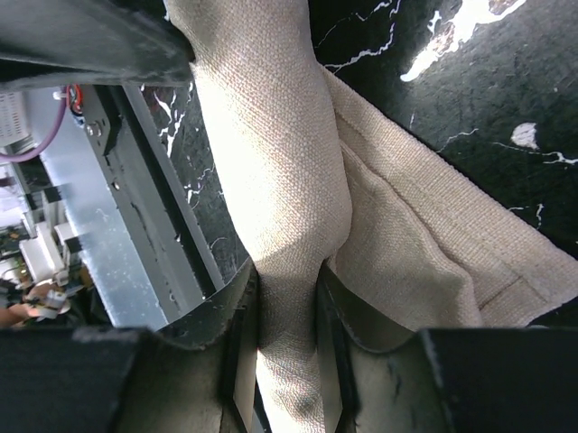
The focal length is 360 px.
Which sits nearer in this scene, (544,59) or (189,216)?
(544,59)

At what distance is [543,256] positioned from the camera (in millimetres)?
87

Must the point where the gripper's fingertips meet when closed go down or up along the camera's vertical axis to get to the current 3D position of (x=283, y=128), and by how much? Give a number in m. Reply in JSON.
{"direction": "up", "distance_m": 0.047}

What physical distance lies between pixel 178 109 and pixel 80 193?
389mm

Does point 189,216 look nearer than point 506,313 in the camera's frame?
No

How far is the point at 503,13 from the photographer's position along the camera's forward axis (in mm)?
78

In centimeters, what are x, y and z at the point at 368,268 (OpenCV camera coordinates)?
(2.9, 1.8, 13.3)

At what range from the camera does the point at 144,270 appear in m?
0.373

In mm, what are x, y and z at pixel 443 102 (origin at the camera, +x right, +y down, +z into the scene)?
(41, -32, 94)

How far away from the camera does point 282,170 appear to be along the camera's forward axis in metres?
0.107

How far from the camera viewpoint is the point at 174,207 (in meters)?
0.274

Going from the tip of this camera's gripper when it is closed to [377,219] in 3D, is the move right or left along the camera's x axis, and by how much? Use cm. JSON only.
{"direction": "right", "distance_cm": 3.1}

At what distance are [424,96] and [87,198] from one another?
0.507m

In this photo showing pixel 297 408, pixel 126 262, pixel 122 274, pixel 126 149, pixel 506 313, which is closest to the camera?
pixel 506 313

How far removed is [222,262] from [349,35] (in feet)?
0.531

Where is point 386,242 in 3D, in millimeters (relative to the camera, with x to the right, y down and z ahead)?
(33, 8, 124)

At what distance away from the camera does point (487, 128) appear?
88mm

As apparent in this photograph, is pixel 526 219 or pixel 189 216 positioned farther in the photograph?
pixel 189 216

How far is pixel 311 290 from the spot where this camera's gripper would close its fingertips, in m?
0.030

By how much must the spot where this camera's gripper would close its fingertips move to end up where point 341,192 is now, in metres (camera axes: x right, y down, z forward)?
(0.018, -0.028, -0.034)

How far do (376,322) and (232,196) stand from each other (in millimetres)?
64

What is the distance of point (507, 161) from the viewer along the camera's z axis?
0.088 m

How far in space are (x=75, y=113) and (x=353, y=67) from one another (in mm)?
331

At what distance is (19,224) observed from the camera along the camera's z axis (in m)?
2.116

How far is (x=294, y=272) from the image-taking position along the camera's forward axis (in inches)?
4.60

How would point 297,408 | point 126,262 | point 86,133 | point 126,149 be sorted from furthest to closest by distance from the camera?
point 126,262
point 86,133
point 126,149
point 297,408

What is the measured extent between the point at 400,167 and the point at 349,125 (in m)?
0.024
